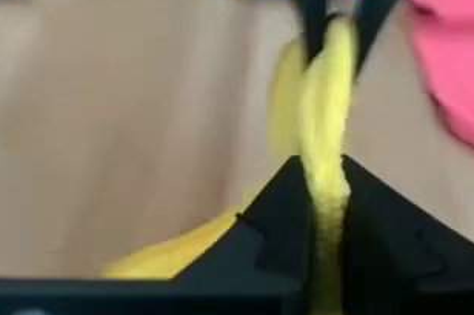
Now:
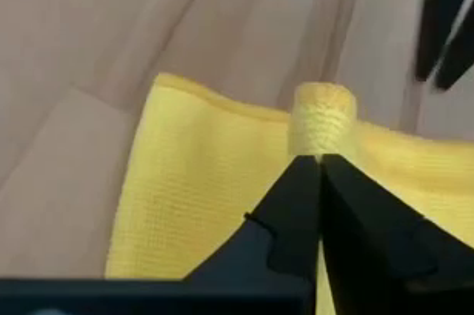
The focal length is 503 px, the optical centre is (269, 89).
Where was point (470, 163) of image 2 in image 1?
hidden
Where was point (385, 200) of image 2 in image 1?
on the gripper
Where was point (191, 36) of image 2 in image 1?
[102, 224]
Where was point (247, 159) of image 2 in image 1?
out of view
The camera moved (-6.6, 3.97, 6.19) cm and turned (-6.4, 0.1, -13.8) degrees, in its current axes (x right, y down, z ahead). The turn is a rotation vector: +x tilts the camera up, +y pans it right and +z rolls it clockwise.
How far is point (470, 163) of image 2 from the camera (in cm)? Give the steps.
Same point in image 1: hidden, so can't triangulate
Depth by eye ~ 21.9 cm
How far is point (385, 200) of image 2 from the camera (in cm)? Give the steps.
Same point in image 1: it moves with the camera, so can't triangulate
Depth by eye ~ 8.1 cm
